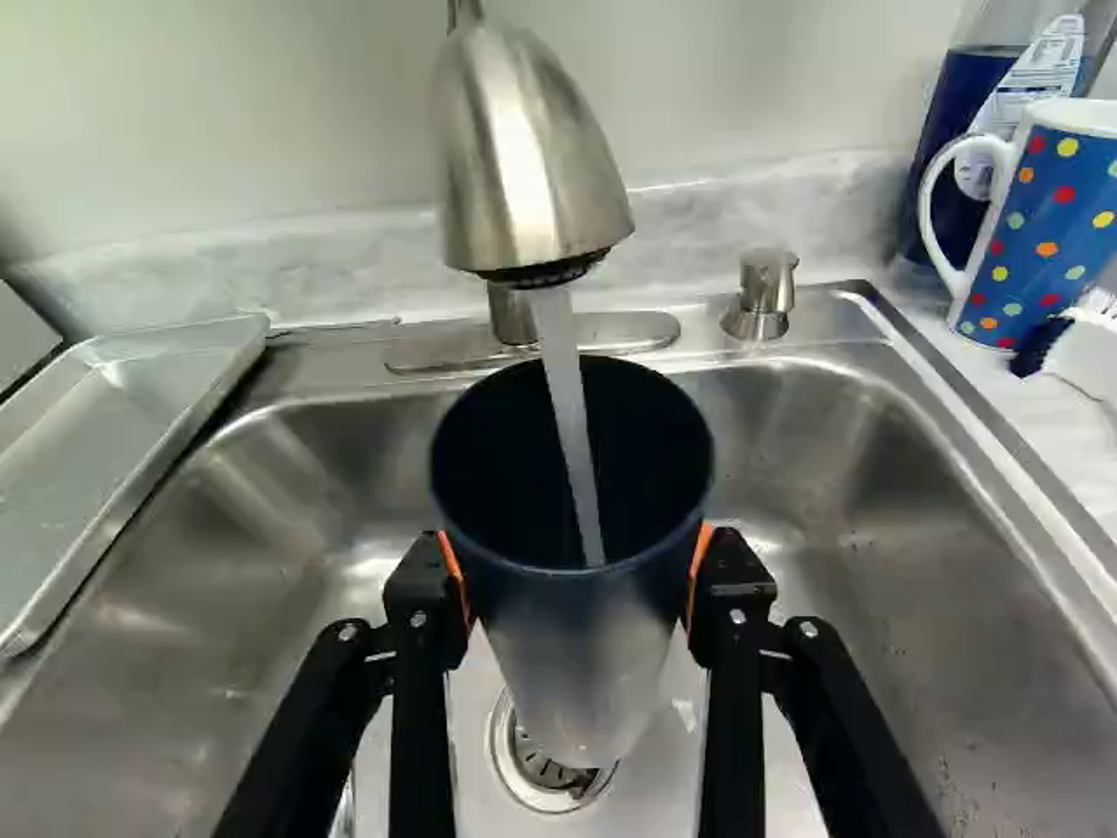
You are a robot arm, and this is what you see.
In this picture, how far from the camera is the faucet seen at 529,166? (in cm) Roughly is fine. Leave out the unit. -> 9
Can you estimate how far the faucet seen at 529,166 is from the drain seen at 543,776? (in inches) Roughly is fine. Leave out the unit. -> 17
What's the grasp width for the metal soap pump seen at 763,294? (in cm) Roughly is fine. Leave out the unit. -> 4
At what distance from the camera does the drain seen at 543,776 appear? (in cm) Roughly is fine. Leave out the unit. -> 34
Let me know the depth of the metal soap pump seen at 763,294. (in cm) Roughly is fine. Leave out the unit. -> 33
